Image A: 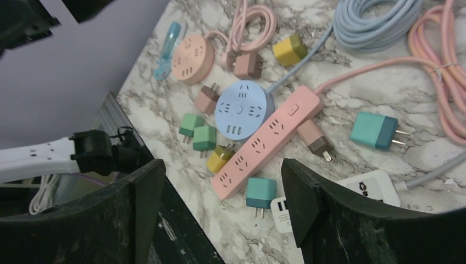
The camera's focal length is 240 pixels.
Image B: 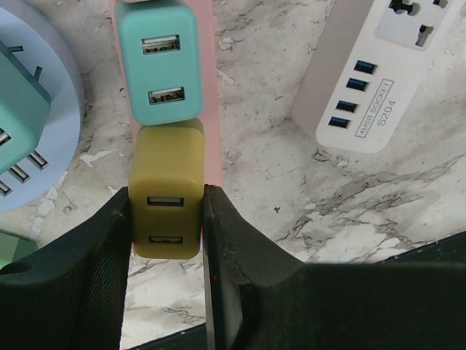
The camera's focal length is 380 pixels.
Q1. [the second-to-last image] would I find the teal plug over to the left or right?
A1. Right.

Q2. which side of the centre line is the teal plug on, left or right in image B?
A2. Left.

